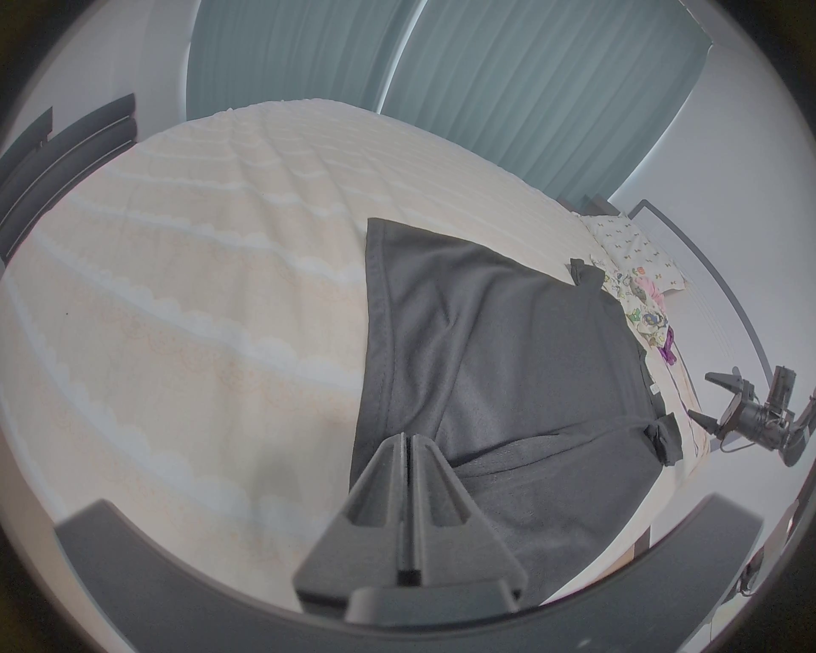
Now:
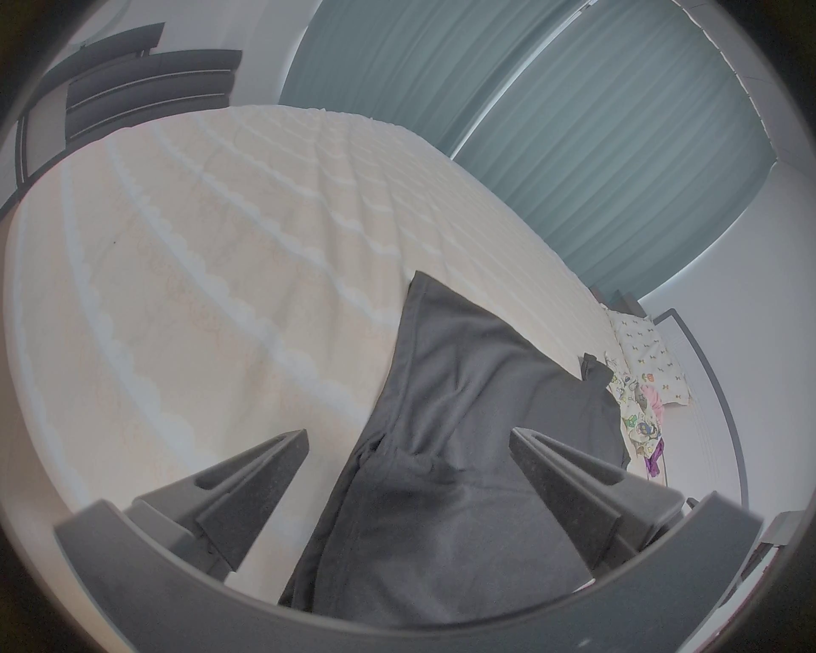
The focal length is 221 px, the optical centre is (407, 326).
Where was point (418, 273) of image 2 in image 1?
[371, 220]
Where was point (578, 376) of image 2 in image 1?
[570, 282]
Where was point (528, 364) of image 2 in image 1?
[516, 281]
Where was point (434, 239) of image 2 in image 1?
[381, 187]
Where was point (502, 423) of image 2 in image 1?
[510, 345]
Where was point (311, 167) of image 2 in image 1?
[231, 163]
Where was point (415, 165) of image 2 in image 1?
[341, 127]
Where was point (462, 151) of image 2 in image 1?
[386, 103]
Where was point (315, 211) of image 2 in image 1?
[246, 199]
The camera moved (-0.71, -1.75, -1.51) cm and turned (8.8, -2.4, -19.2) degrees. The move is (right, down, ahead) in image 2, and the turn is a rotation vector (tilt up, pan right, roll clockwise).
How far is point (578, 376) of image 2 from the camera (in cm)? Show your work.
Same point in image 1: (570, 282)
Lens distortion: too large to triangulate
Estimated depth ≈ 36.0 cm
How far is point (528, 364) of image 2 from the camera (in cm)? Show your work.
Same point in image 1: (516, 281)
Lens distortion: too large to triangulate
Estimated depth ≈ 26.2 cm
